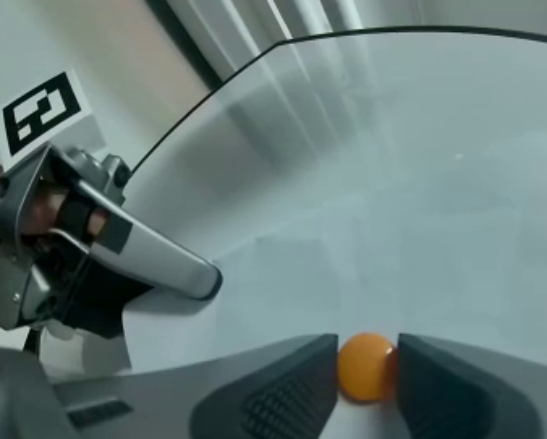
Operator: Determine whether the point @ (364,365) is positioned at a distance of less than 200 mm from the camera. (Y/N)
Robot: Y
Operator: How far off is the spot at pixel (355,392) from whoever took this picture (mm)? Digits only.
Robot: 99
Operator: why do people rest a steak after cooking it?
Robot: resting lets the juices settle so less runs out when you cut it.
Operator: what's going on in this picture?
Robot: a gripper is holding a small round orange object over a pale, smooth surface, with another gripper-like device off to the left.
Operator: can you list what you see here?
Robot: two grippers, a round orange object, a black and white marker, a pale surface with a dark edge, and some whitish folds that look like a curtain.
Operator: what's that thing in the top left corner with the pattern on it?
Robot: it's a square black and white marker, like the kind used for tracking.
